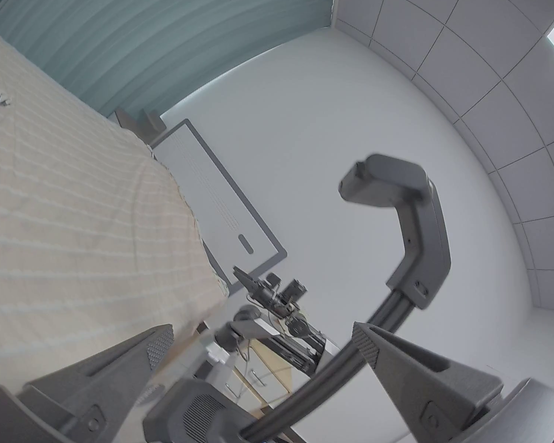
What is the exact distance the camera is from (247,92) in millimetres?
1553

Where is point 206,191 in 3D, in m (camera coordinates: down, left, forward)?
(-0.228, 0.517, 1.358)

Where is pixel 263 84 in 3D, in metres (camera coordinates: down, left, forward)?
(-1.274, 0.109, 1.565)

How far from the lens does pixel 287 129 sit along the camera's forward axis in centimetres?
144.3

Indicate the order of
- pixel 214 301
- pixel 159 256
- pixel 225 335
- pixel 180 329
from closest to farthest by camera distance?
pixel 225 335 < pixel 180 329 < pixel 159 256 < pixel 214 301

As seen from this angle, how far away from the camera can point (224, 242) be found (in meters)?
1.280

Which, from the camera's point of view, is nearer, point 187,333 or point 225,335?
point 225,335

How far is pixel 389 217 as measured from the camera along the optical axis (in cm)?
126.3

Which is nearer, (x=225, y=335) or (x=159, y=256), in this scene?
(x=225, y=335)

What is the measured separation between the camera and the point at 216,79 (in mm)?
1617

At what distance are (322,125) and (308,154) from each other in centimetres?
28.8

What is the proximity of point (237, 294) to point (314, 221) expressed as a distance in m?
0.705

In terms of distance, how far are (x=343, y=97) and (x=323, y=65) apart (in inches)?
19.01

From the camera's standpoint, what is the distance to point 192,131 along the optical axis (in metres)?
1.487

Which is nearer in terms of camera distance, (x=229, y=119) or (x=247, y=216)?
(x=247, y=216)

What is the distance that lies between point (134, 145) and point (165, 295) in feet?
3.555

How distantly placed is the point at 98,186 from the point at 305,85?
1.737 metres

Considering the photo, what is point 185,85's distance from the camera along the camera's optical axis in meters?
1.503

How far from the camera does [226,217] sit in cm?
131.4

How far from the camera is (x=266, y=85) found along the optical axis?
1557 millimetres

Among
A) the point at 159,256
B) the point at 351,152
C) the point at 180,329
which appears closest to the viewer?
the point at 180,329

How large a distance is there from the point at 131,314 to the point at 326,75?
218.4 centimetres

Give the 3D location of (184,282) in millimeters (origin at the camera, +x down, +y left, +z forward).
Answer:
(270, 410, 770)
